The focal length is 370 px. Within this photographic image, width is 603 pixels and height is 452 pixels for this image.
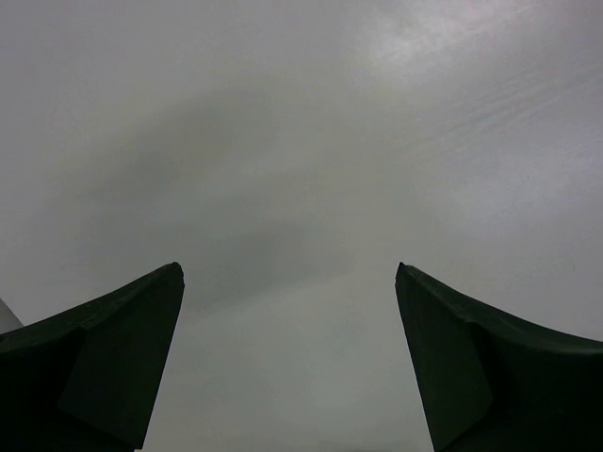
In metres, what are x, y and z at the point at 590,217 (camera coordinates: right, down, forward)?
(0.216, -0.006, 0.276)

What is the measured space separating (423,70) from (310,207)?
123 mm

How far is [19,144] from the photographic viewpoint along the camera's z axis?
0.893 ft

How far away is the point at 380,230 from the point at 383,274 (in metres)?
0.039

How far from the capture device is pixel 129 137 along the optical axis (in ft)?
0.878

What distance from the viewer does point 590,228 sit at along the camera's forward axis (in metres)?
0.279

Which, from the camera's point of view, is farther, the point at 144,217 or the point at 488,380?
the point at 144,217

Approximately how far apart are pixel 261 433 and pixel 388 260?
22.5 centimetres

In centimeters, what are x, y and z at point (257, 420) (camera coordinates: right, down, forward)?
(-4.7, 19.2, 36.2)

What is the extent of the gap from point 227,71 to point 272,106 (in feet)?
0.125

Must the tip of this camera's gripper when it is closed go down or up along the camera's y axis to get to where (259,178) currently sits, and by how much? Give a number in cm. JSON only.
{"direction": "up", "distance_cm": 5.4}

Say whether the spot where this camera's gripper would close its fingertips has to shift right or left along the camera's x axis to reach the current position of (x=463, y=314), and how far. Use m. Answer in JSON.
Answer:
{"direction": "right", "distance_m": 0.046}

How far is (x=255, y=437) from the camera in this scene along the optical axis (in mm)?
371

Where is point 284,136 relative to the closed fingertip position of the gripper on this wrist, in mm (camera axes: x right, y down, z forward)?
(-8, -83, 114)

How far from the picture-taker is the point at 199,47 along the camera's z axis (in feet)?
0.801

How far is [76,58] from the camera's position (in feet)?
0.818

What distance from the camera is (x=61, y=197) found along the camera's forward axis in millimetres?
286

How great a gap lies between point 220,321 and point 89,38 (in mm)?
233

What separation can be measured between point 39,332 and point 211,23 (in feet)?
0.729

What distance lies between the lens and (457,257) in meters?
0.292

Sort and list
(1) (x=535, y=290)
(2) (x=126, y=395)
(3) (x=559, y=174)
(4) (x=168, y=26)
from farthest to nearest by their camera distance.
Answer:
(1) (x=535, y=290)
(3) (x=559, y=174)
(4) (x=168, y=26)
(2) (x=126, y=395)

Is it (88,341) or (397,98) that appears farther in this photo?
(397,98)

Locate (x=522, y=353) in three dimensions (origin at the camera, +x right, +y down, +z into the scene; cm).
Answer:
(3.8, 2.3, 6.5)

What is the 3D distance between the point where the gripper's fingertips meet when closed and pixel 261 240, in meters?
0.146

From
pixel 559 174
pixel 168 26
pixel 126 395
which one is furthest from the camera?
pixel 559 174

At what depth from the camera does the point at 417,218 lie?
0.924ft

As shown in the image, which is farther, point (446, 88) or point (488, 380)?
point (446, 88)
